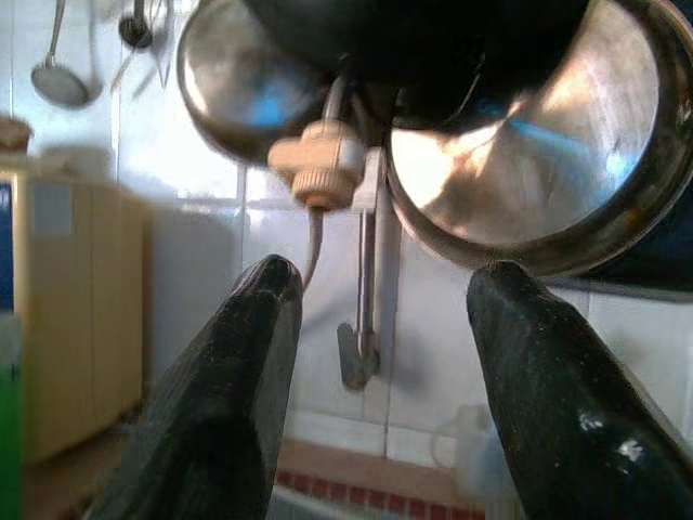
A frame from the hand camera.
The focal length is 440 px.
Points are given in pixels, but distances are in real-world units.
Between the spot at (220, 203) and the spot at (41, 155), the distance is 28 centimetres.
The camera sees the spot at (361, 260) at a depth of 45 centimetres.
Between the spot at (543, 66) and the spot at (41, 155), the greater distance from the camera belongs to the spot at (41, 155).
The distance separating the spot at (361, 260) and the spot at (543, 66) is roughly 24 centimetres.
